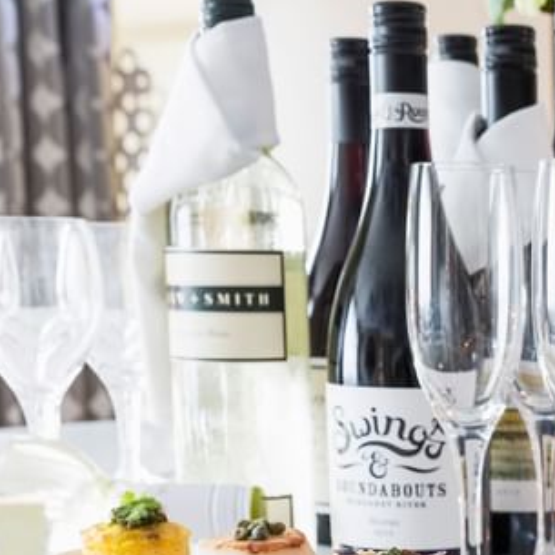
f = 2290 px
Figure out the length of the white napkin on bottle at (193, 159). 0.23 m.
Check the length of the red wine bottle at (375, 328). 0.28 m.
